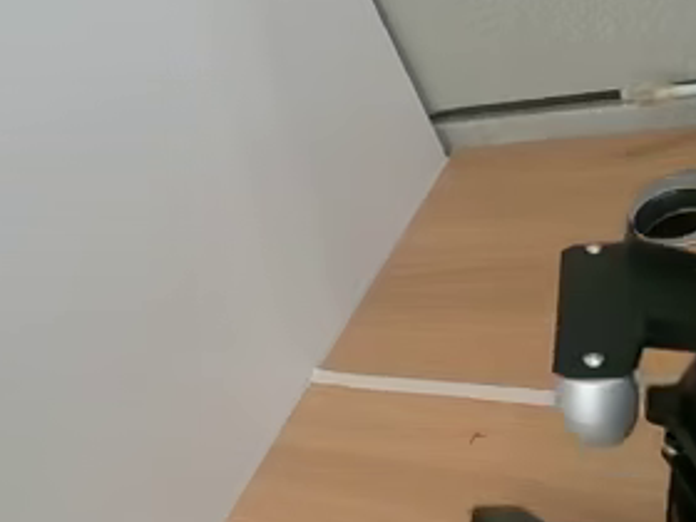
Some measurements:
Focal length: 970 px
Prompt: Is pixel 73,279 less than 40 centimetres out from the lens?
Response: No

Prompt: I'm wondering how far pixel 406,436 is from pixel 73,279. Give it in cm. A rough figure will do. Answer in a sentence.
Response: Measured point to point, pixel 73,279 and pixel 406,436 are 23 centimetres apart.

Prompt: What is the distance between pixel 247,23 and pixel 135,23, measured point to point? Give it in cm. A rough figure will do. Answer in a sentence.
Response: The distance from pixel 247,23 to pixel 135,23 is 10 centimetres.

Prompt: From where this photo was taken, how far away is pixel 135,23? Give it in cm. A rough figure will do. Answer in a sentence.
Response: The camera is separated from pixel 135,23 by 58 centimetres.

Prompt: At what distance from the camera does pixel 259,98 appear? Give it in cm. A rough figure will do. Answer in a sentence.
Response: The range from the camera to pixel 259,98 is 67 centimetres.

